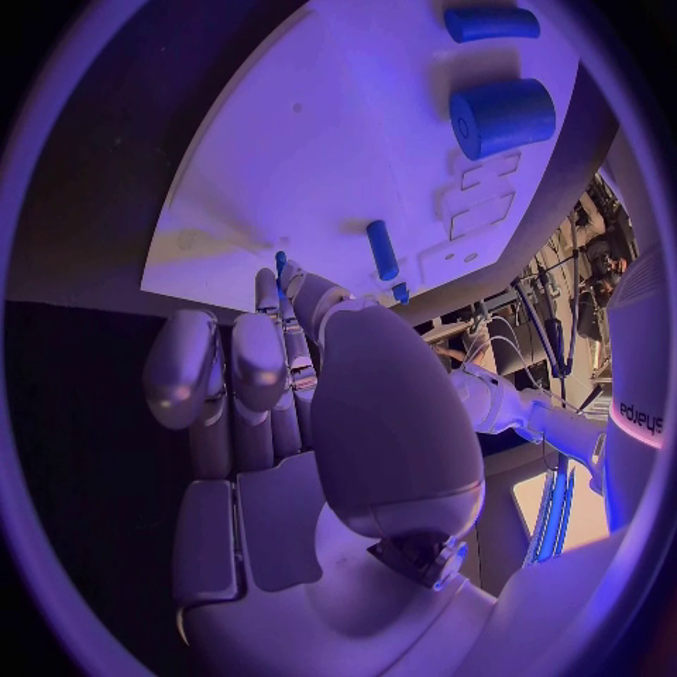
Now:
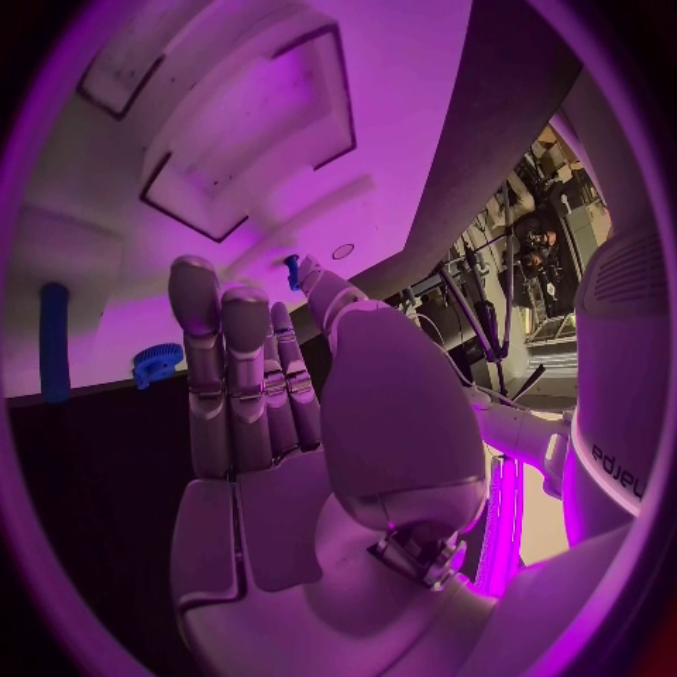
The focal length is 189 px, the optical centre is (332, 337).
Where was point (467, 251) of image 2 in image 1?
[540, 270]
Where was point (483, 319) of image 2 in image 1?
[551, 336]
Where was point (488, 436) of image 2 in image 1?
[549, 432]
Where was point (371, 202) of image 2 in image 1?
[492, 231]
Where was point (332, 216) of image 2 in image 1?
[475, 237]
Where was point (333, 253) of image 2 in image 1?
[465, 257]
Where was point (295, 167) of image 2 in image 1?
[484, 219]
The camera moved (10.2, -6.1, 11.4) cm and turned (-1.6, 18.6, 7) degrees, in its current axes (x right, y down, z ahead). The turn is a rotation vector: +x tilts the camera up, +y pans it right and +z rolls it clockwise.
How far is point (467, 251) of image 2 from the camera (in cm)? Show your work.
Same point in image 1: (540, 270)
Lens distortion: too large to triangulate
Depth ≈ 55.1 cm
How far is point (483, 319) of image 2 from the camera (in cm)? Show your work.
Same point in image 1: (551, 336)
Lens distortion: too large to triangulate
Depth ≈ 58.1 cm
